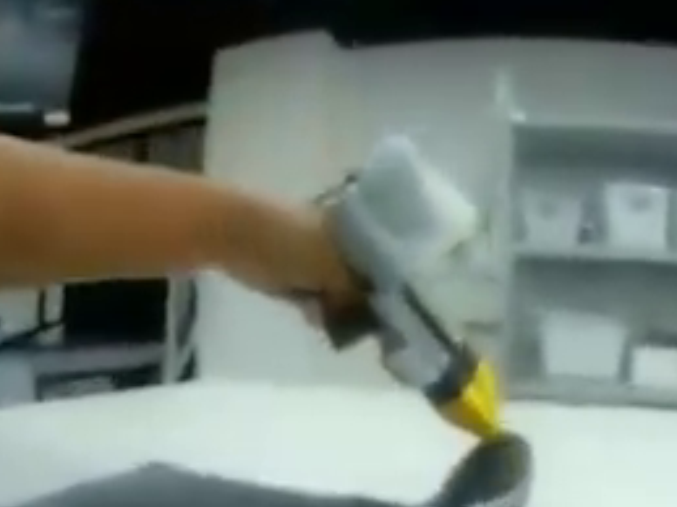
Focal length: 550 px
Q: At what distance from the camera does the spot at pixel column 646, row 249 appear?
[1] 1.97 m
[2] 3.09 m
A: [1] 1.97 m
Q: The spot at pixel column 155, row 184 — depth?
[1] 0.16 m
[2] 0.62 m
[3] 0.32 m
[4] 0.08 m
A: [3] 0.32 m
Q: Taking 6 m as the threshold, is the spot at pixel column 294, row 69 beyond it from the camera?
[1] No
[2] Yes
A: [1] No
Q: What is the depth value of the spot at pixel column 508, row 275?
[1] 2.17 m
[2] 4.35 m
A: [1] 2.17 m
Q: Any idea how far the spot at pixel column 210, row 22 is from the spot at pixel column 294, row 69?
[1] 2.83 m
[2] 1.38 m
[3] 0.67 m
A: [3] 0.67 m
